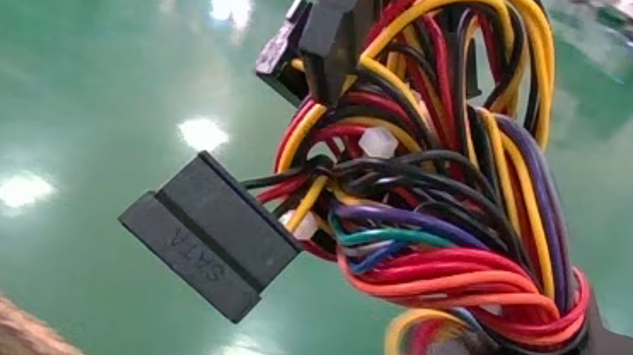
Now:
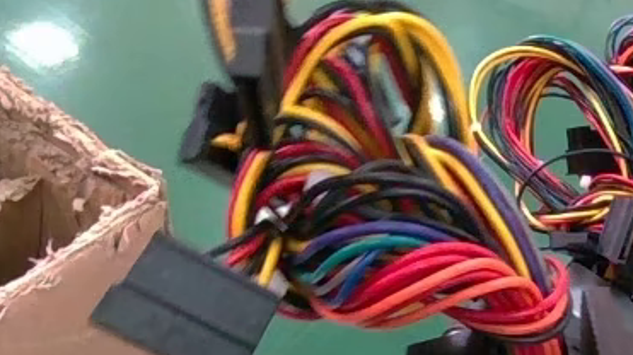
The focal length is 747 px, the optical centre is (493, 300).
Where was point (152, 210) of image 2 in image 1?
out of view
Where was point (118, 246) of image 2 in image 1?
out of view
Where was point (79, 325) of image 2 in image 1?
out of view
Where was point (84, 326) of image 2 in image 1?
out of view
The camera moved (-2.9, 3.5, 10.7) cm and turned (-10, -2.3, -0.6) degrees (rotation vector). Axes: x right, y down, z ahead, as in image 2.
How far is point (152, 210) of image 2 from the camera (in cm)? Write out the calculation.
Same point in image 1: out of view, so can't triangulate
Depth ≈ 30.0 cm
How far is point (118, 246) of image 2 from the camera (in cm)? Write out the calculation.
Same point in image 1: out of view, so can't triangulate
Depth ≈ 28.9 cm
